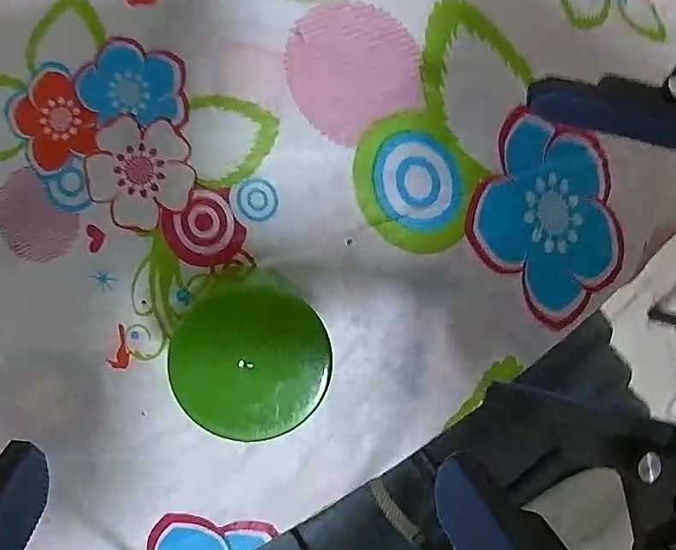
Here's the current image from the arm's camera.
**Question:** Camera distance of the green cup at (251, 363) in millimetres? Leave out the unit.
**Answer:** 150

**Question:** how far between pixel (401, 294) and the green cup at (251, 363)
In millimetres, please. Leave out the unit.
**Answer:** 78

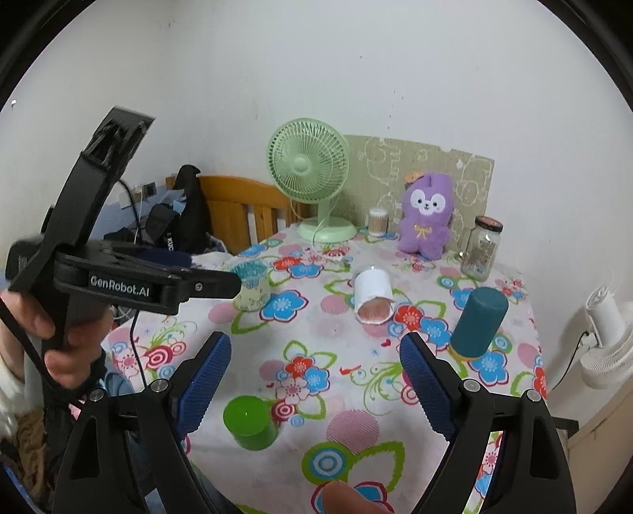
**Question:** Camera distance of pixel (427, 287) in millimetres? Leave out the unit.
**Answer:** 471

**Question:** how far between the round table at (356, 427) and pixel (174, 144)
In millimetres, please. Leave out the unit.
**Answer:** 1490

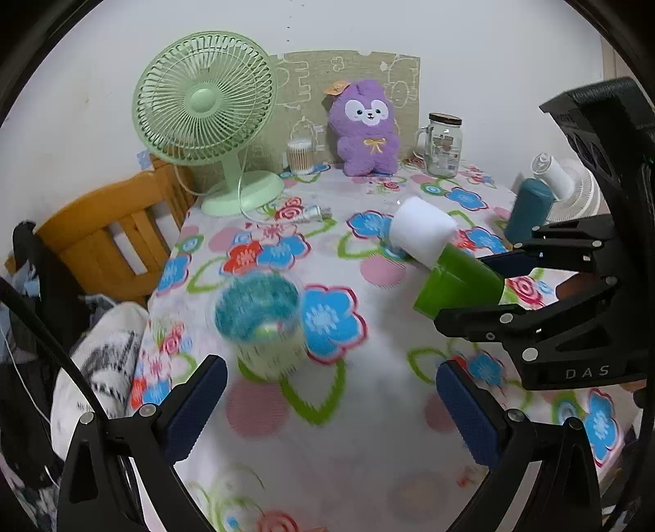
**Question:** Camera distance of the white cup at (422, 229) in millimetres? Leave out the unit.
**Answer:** 257

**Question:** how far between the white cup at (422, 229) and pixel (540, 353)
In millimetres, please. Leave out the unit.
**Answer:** 201

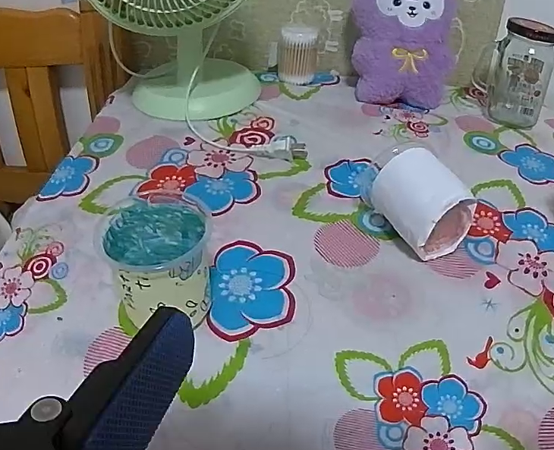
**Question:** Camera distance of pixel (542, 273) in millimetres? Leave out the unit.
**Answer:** 336

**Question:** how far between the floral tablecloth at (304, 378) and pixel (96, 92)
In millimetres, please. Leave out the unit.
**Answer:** 564

